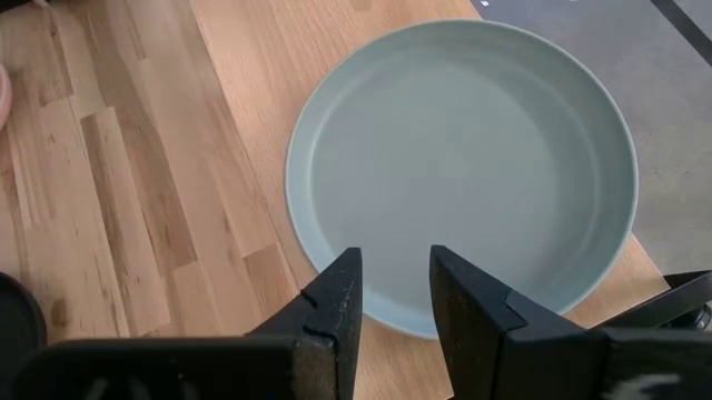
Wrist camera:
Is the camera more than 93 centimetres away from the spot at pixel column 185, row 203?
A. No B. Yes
A
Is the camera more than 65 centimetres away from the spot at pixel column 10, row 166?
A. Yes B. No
B
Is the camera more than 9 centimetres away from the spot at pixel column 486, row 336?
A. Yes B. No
B
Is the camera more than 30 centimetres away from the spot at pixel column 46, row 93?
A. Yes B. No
A
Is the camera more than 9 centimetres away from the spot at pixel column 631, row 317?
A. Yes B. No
A
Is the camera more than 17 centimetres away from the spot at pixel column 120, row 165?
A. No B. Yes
B
